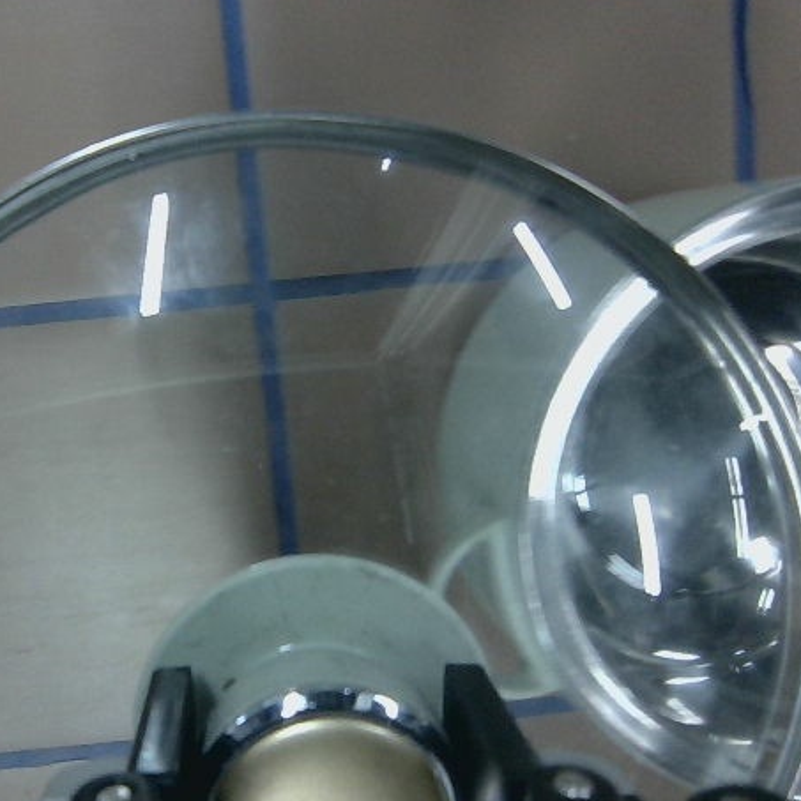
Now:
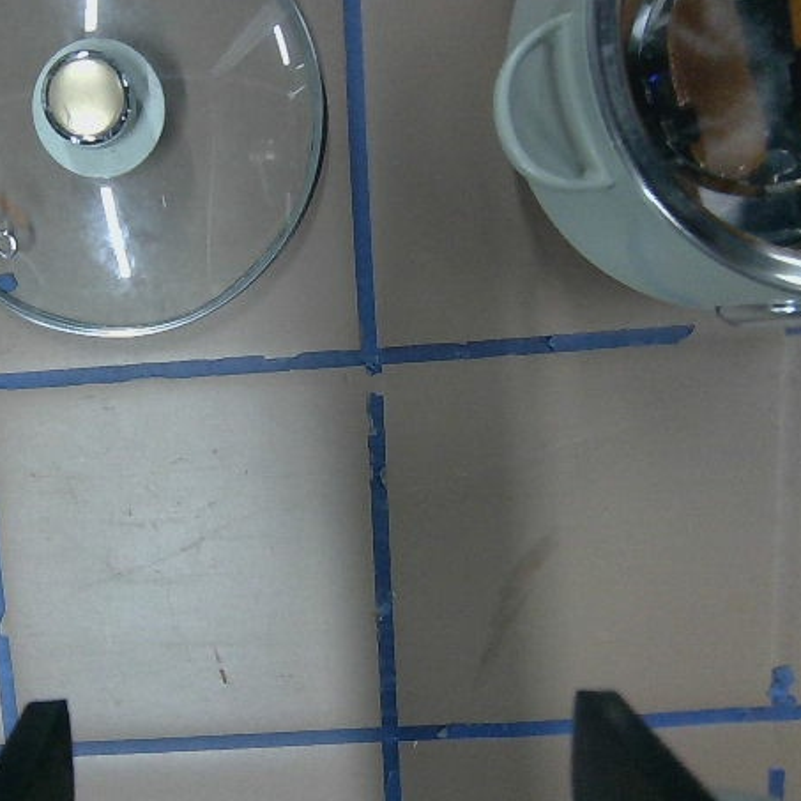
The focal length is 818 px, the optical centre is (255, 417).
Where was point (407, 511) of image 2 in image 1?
out of view
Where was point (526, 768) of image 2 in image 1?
out of view
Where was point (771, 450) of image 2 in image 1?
out of view
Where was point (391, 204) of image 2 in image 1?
hidden
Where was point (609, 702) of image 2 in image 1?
on the gripper
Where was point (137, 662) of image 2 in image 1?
out of view
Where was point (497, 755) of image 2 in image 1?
out of view
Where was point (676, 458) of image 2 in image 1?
out of view
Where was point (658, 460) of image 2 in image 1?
out of view
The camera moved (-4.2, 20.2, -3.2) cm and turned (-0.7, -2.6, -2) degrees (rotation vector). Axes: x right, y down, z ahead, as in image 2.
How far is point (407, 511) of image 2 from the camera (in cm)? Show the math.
In image 1: out of view, so can't triangulate
Depth by eye ≈ 49.4 cm
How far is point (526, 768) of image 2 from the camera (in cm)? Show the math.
In image 1: out of view, so can't triangulate
Depth by eye ≈ 51.8 cm
